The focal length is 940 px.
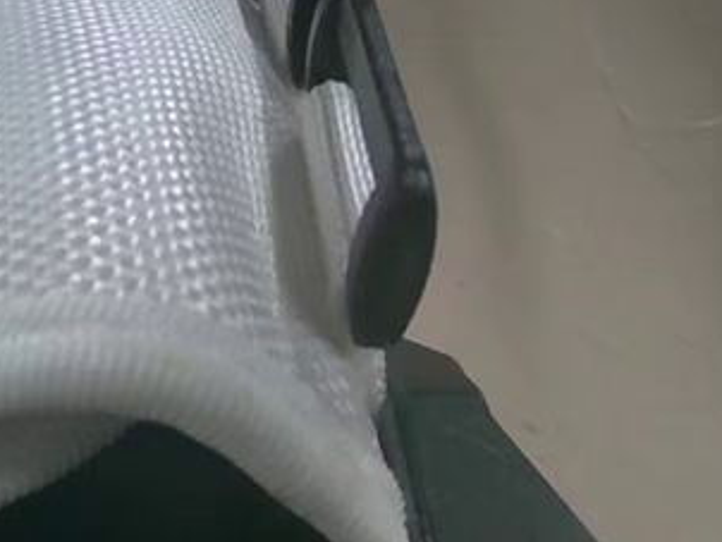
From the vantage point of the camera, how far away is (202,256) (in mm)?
61

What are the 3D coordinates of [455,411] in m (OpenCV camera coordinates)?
(0.007, 0.011, 0.072)

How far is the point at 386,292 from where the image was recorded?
6.5 cm

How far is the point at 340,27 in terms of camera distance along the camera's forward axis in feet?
0.265

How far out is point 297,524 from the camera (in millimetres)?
61

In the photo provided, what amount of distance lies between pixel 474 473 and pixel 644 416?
0.080 m

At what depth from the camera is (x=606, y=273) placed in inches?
6.31

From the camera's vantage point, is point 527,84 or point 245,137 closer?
point 245,137

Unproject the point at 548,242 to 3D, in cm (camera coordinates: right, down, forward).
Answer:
(3.1, -0.5, 16.6)

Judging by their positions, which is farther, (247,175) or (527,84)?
(527,84)

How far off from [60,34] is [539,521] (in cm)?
5.1

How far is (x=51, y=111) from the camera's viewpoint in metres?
0.065

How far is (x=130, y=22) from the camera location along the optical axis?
0.077 metres

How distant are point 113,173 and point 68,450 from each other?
18 mm

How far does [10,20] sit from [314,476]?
44 millimetres

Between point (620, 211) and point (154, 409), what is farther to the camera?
point (620, 211)

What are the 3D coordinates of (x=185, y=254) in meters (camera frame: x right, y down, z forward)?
(-0.011, -0.001, 0.060)

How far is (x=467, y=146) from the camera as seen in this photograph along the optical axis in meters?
0.184

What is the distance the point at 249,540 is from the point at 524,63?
155 mm

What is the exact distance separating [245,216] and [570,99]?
0.135m

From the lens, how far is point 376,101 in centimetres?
6.8
